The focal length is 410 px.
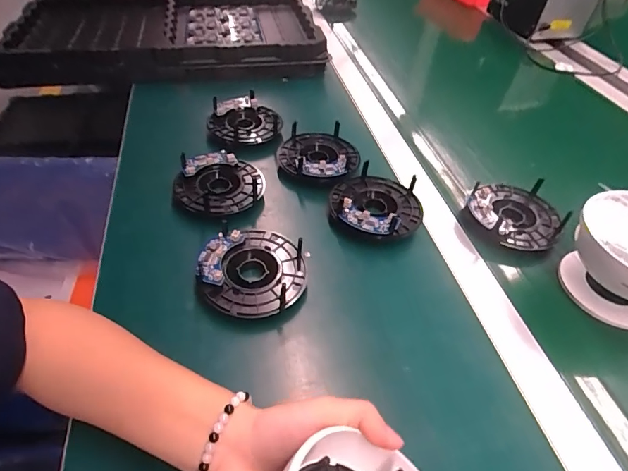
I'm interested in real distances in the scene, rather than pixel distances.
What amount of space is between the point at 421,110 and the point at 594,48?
0.609 m

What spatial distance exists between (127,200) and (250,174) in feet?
0.480

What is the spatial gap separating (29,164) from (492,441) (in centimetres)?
84.5

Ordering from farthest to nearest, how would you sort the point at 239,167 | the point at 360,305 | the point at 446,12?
the point at 446,12
the point at 239,167
the point at 360,305

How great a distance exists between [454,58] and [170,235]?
1183 millimetres

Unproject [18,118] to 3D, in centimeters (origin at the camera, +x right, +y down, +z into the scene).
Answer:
(-95.4, -37.9, 124.8)

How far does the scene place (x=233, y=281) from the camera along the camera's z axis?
1.217 ft

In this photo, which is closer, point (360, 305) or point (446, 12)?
point (360, 305)

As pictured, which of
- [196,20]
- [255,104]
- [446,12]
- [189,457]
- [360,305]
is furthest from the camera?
[446,12]

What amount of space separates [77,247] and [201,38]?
51.2 cm

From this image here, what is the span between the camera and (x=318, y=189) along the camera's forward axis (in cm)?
47.9

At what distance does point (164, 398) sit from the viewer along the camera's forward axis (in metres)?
0.248

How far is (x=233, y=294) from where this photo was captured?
1.185 ft

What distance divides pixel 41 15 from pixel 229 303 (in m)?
0.712

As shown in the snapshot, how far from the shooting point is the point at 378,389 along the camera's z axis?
332 millimetres

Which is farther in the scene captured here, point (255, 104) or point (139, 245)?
point (255, 104)

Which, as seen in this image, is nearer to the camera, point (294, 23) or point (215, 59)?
point (215, 59)

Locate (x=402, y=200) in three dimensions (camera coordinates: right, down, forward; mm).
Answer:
(100, -40, 474)

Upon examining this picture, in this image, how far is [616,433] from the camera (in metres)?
0.330

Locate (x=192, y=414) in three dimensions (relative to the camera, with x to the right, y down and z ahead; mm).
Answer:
(-74, 109, 243)

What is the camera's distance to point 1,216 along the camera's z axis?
0.790 metres

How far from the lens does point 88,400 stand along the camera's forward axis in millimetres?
261

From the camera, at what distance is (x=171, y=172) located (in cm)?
47.8
